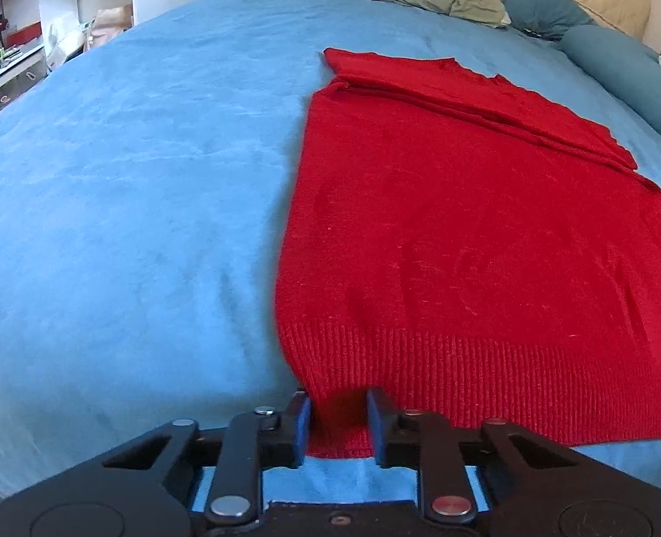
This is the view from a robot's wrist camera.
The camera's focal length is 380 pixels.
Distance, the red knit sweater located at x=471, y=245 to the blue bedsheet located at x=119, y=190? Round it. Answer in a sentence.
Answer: It comes to 24 centimetres.
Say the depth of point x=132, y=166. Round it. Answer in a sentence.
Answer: Point x=132, y=166 sits about 25 centimetres away.
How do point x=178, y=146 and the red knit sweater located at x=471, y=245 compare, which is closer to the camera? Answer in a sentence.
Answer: The red knit sweater located at x=471, y=245 is closest.
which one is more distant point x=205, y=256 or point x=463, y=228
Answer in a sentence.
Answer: Point x=463, y=228 is more distant.
